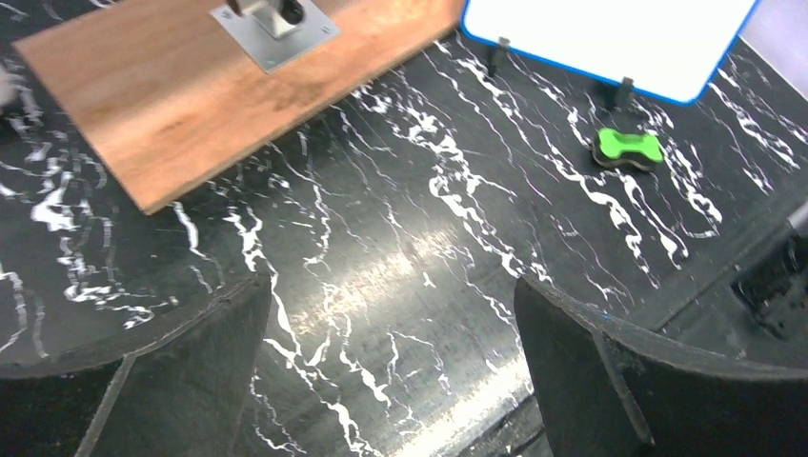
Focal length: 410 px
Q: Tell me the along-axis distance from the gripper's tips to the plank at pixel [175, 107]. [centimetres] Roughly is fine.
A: 26cm.
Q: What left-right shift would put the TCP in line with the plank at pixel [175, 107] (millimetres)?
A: 208mm to the left.
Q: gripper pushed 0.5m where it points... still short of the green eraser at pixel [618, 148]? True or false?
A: False.
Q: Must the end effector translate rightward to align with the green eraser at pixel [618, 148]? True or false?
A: True.
